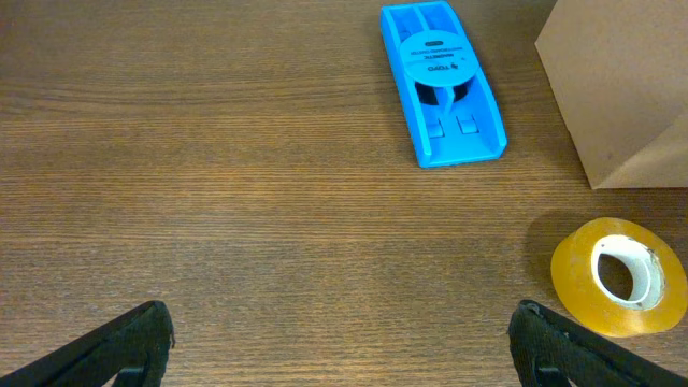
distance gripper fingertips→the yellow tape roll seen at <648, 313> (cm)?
15.6 centimetres.
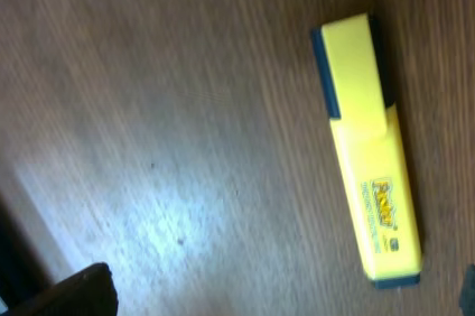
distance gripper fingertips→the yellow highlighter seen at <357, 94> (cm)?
6.7 centimetres.
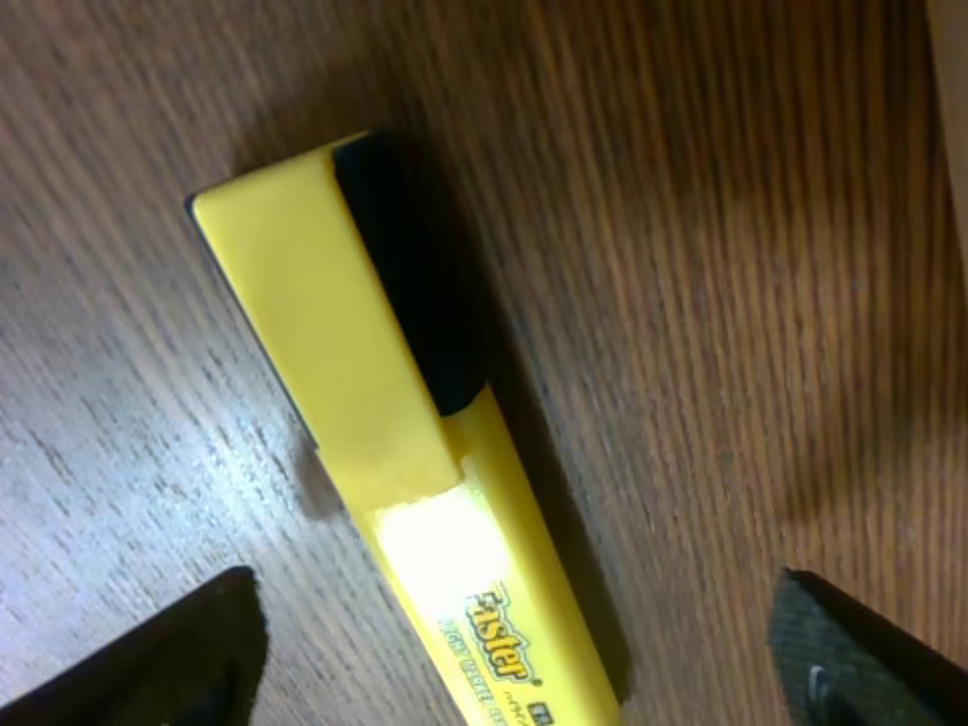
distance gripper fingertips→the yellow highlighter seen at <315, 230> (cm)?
5.9 centimetres.
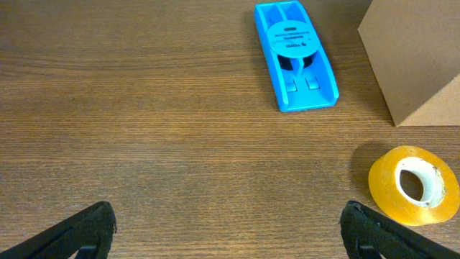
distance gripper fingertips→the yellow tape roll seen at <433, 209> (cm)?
15.6 centimetres.
